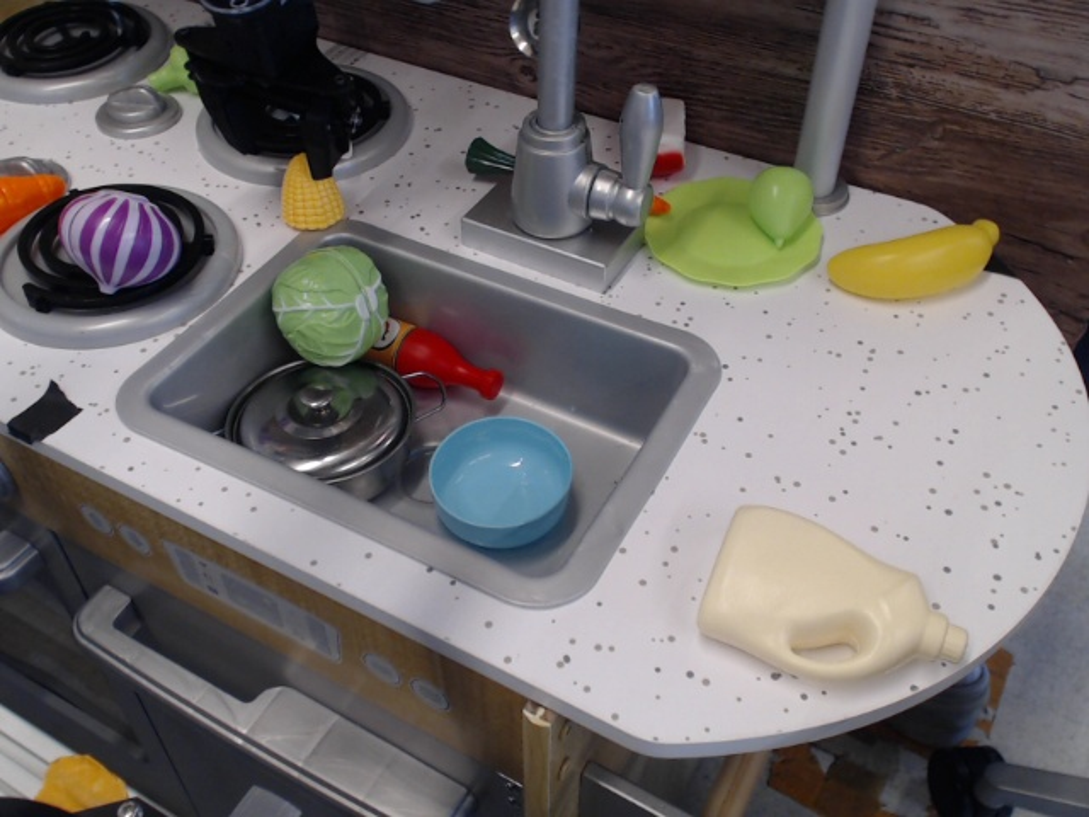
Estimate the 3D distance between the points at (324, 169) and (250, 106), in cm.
6.3
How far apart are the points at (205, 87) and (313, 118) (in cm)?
6.5
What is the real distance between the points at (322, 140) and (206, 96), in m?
0.07
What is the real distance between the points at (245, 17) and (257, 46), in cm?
2.2
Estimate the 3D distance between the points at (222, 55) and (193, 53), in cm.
2.6
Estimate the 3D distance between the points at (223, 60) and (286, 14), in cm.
4.4
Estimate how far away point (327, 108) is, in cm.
52.9
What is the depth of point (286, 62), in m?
0.52
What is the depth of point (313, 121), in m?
0.53
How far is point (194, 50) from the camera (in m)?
0.53
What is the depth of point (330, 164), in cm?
55.8
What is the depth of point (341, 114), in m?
0.53
